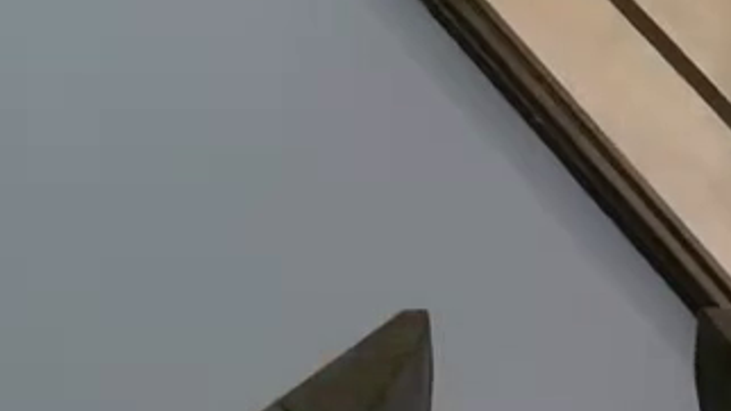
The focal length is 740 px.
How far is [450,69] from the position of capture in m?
0.38

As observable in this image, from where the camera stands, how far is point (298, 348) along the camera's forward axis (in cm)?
29.6

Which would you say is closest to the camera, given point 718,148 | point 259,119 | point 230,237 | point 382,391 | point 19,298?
point 382,391

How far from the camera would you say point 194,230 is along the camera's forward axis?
0.31 m

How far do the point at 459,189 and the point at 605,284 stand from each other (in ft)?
0.28

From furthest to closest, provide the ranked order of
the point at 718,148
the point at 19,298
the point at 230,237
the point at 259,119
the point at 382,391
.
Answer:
the point at 718,148 > the point at 259,119 > the point at 230,237 > the point at 19,298 > the point at 382,391

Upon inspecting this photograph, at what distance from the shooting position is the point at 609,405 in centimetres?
31.1

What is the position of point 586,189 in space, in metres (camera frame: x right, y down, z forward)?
(0.114, -0.008, 0.369)

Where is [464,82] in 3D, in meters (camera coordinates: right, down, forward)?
(0.052, -0.064, 0.382)

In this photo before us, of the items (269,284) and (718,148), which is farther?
(718,148)

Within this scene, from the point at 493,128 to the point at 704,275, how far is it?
0.13 m

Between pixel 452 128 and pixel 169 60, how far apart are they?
0.13 m

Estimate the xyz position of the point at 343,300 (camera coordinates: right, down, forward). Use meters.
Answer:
(-0.008, 0.039, 0.309)

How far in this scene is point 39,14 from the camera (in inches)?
13.57

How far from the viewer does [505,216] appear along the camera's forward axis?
0.35 m

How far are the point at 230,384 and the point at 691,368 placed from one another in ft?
0.69

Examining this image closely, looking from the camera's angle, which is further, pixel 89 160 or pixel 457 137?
pixel 457 137

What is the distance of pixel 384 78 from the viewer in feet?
1.22

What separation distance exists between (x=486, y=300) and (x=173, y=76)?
170 millimetres

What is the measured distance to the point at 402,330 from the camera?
96 millimetres

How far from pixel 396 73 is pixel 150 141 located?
0.12m

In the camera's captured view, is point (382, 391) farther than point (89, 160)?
No

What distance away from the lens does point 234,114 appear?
341 millimetres
